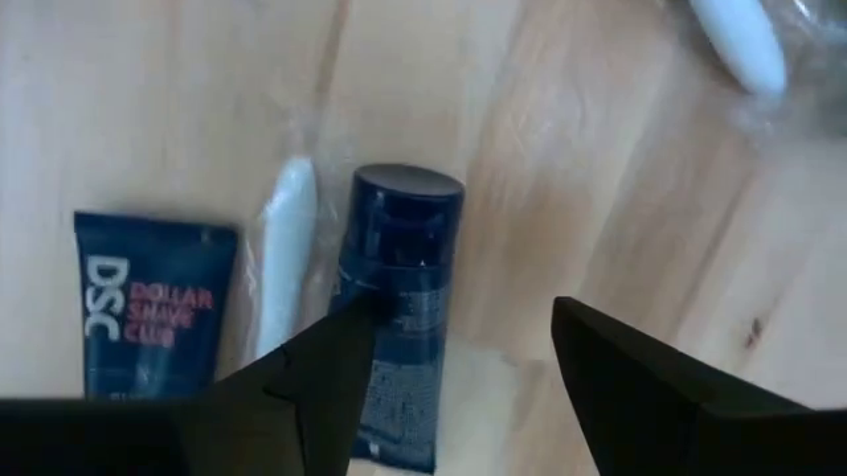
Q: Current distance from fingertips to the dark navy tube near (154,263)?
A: 8.9 centimetres
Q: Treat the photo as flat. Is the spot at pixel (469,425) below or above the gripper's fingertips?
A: below
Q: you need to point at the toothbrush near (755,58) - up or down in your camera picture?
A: up
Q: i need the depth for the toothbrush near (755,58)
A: 10.6 centimetres
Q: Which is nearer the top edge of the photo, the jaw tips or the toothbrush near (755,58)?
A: the toothbrush near (755,58)
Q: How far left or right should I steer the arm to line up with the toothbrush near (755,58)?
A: 7.1 centimetres right
